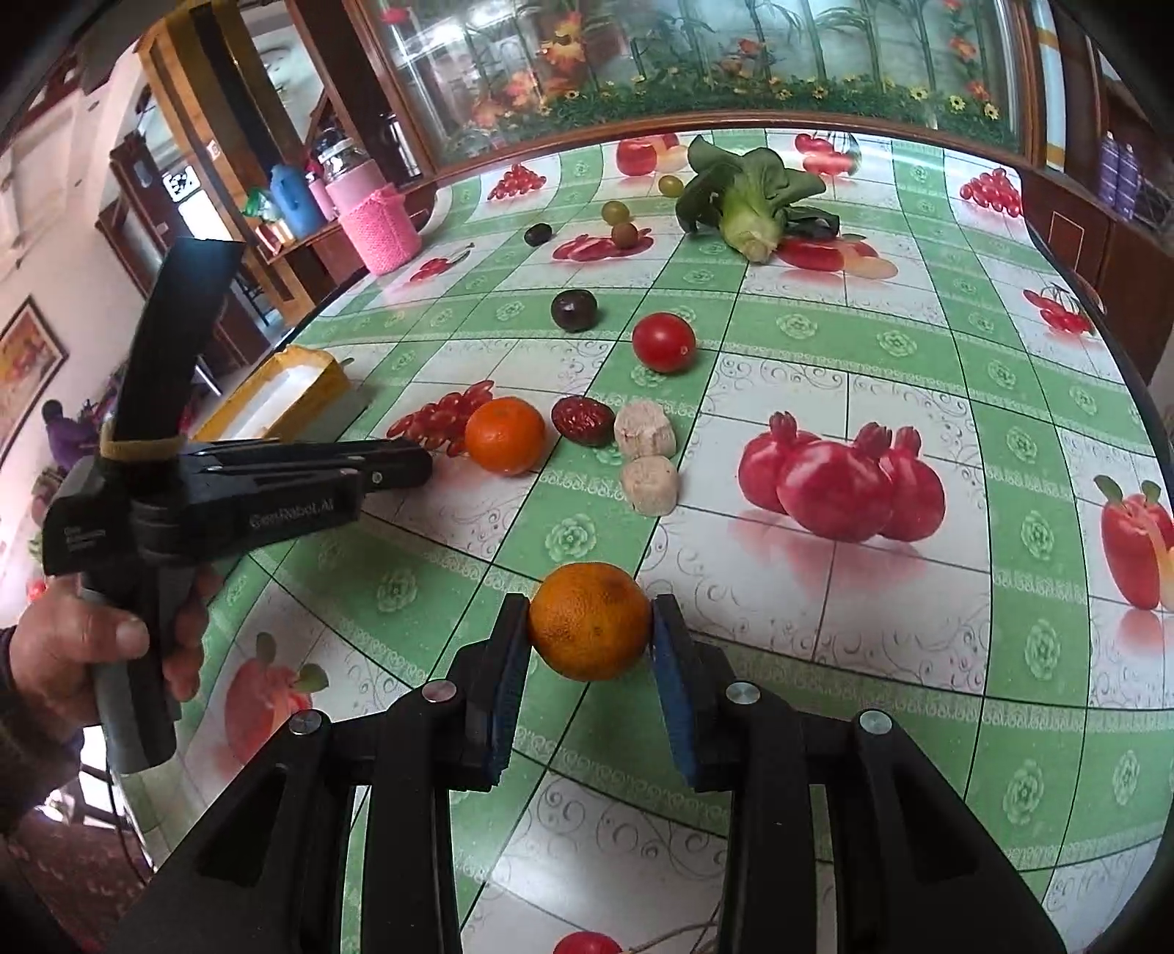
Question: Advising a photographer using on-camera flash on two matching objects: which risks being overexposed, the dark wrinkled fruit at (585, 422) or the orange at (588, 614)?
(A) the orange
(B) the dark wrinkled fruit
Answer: A

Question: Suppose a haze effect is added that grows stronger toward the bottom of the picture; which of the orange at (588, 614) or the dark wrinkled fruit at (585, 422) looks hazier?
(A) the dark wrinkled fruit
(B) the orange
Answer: B

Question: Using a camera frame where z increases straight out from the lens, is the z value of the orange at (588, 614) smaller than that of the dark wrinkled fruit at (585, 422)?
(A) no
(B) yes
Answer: B

